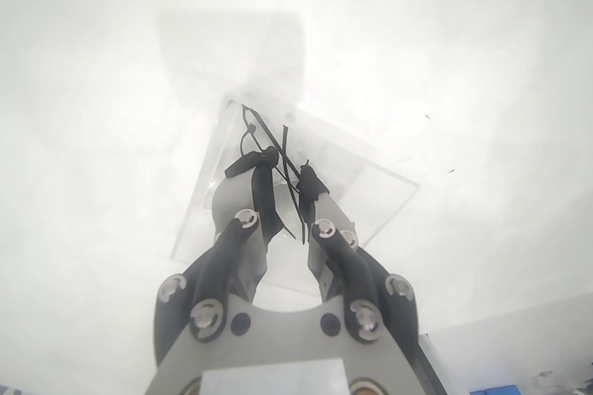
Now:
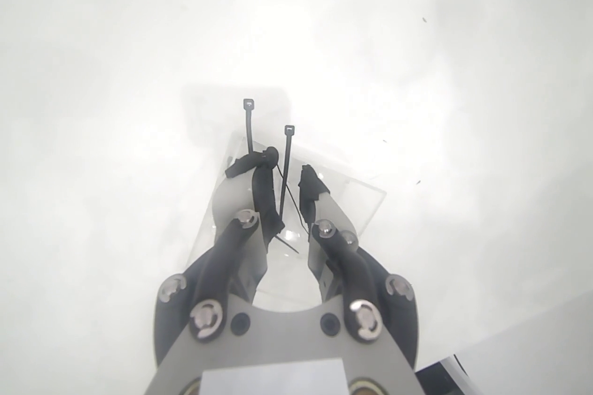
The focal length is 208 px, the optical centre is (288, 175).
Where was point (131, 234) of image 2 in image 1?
[107, 204]
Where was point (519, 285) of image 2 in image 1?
[521, 282]
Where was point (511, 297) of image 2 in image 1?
[508, 291]
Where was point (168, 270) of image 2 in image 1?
[154, 243]
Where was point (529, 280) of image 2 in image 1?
[533, 278]
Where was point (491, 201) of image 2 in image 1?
[524, 200]
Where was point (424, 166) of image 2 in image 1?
[462, 154]
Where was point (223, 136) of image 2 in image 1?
[217, 95]
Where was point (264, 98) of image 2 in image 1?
[274, 45]
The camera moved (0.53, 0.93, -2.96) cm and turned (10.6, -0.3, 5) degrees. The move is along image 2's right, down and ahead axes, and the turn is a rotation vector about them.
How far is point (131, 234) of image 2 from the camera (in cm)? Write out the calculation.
Same point in image 1: (107, 204)
Lens distortion: small
With the camera's turn undone = (107, 204) rotated by (-10.6, 0.3, -5) degrees = (105, 261)
Disparity in y = 261 - 234 = 27 px
Pixels from centre = 261 - 175 = 86 px
Depth = (focal length * move down - pixels from centre * move ahead) / disparity = (208 * 0.93 - 86 * (-2.96)) / 27 = (193.44 - (-254.56)) / 27 = 448 / 27 = 16.6 cm
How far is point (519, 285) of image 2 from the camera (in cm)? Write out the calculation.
Same point in image 1: (521, 282)
Lens distortion: small
With the camera's turn undone = (521, 282) rotated by (-10.6, 0.3, -5) degrees = (562, 313)
Disparity in x = 562 - 519 = 43 px
Pixels from centre = 562 - 288 = 274 px
Depth = (focal length * move right - pixels from centre * move ahead) / disparity = (208 * 0.53 - 274 * (-2.96)) / 43 = (110.24 - (-811.04)) / 43 = 921.28 / 43 = 21.4 cm
